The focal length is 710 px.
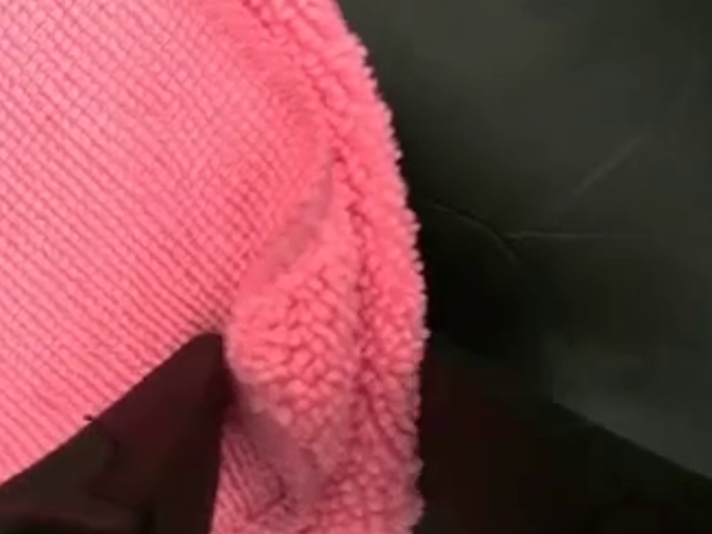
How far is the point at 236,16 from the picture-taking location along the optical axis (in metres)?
0.100

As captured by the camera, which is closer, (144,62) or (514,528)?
(514,528)

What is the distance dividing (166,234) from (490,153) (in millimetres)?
49

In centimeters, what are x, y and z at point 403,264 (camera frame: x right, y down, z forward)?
(0.6, 0.0, 9.7)

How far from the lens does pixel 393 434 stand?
0.331ft

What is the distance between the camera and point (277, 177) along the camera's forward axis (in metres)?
0.104

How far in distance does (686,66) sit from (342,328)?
59 millimetres

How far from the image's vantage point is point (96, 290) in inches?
4.10

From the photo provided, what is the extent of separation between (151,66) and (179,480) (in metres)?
0.060

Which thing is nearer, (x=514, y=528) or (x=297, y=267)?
(x=514, y=528)

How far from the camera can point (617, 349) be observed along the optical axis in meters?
0.110

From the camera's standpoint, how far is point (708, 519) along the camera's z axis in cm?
5.6

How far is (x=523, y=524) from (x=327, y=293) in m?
0.037

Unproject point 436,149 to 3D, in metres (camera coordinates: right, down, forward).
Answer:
(0.011, -0.017, 0.103)

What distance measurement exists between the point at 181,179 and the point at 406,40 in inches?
1.50

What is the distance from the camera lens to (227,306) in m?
0.107

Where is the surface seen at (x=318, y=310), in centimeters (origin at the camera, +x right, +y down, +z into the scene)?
(-0.5, 0.6, 9.5)

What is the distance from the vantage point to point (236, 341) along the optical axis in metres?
0.096

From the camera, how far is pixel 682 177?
0.106 metres
